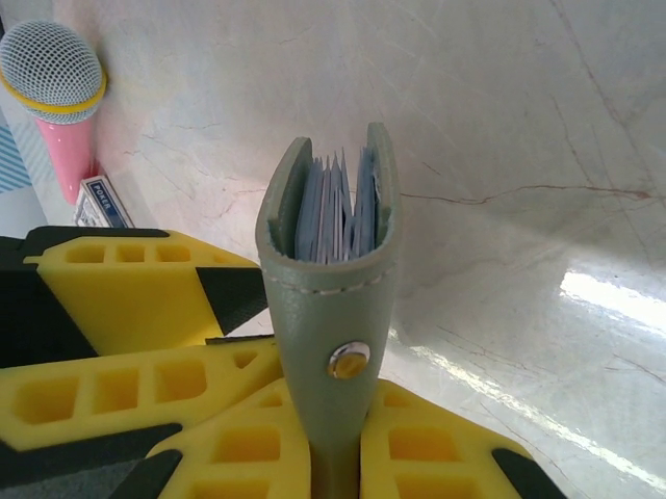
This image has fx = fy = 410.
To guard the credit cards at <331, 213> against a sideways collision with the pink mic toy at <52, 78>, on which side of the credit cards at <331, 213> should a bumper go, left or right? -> left
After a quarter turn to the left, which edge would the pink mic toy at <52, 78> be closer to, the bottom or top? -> bottom
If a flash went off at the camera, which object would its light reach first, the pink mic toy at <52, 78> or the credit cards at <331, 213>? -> the credit cards
